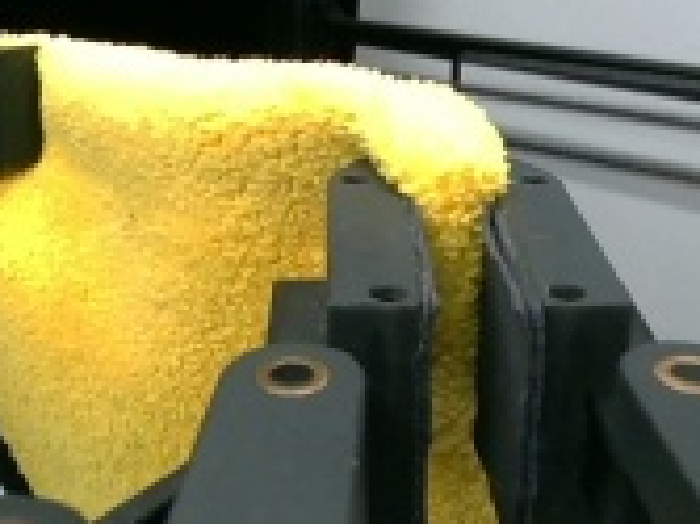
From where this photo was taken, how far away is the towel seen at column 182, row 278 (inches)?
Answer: 5.8
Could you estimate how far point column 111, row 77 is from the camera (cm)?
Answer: 16.0
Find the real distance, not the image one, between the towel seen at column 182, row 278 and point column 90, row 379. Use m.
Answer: 0.037
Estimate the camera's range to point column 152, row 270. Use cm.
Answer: 15.4
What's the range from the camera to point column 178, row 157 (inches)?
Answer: 5.6
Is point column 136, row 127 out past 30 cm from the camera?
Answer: No
